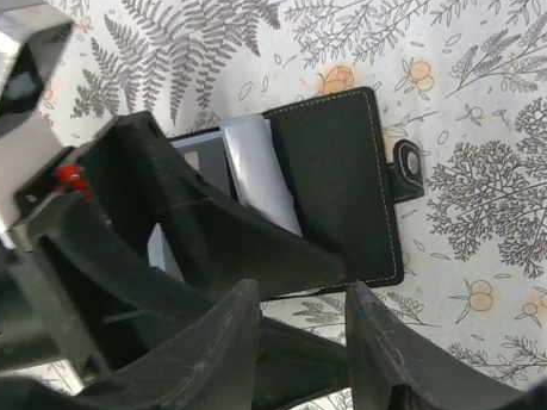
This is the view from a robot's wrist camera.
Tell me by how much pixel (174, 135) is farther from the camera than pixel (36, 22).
by 16.2 cm
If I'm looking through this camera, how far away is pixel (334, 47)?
Roughly 28.4 cm.
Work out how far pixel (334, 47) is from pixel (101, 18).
It comes to 16.5 cm.
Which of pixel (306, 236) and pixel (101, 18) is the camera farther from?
The farther one is pixel (101, 18).
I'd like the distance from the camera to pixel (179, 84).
It's about 32.3 cm away.
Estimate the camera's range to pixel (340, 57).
Pixel (340, 57) sits about 28.2 cm away.
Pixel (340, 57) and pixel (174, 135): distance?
The distance is about 11.1 cm.
